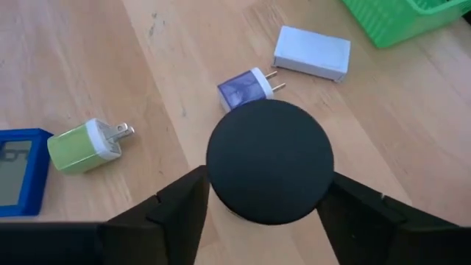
In a selfie-style mirrored version of this photo, is the green plug seen at (82,144) on the left side? Answer in JSON. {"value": "no"}
Suppose the white block seen at (311,52) gets nudged to the left in the picture; would it end up more centred? Answer in JSON. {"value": "yes"}
If the photo were rotated 90 degrees counterclockwise, would the white block seen at (311,52) appear above or below the green plug seen at (82,144)? Answer in JSON. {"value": "above"}
